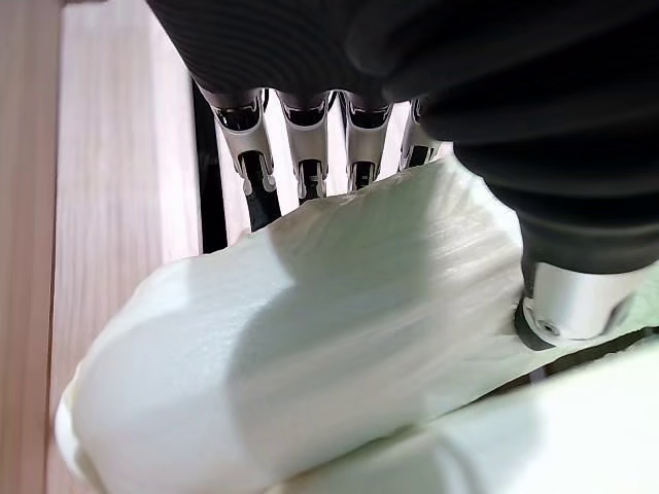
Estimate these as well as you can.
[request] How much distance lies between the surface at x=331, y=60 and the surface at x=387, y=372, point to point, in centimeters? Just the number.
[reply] 8.3
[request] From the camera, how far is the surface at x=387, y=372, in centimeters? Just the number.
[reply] 9.8
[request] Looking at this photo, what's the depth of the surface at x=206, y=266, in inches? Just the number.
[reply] 4.5
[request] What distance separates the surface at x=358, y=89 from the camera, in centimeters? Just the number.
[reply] 7.9
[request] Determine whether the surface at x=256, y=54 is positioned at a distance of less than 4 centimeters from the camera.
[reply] no
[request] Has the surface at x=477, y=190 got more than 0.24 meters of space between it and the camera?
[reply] no
